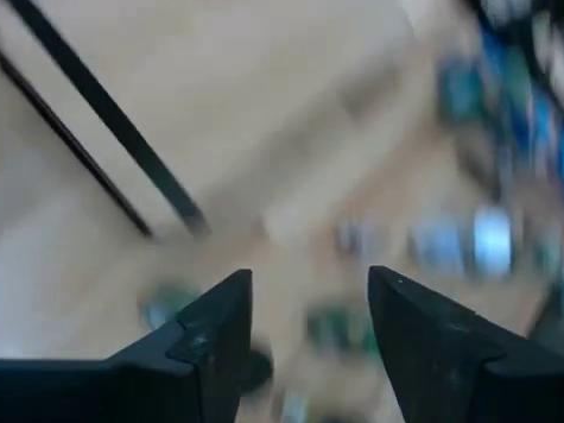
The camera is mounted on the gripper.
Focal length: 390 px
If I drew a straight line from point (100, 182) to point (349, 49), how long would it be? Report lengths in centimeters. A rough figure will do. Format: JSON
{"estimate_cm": 29}
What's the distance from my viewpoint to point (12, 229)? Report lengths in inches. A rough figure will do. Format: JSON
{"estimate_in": 12}
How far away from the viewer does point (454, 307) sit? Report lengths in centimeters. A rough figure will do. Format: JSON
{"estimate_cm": 8}
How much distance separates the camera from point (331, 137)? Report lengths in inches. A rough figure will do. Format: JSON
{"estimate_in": 18}
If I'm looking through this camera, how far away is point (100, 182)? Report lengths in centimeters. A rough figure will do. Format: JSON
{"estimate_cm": 34}
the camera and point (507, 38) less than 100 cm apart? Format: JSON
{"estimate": true}
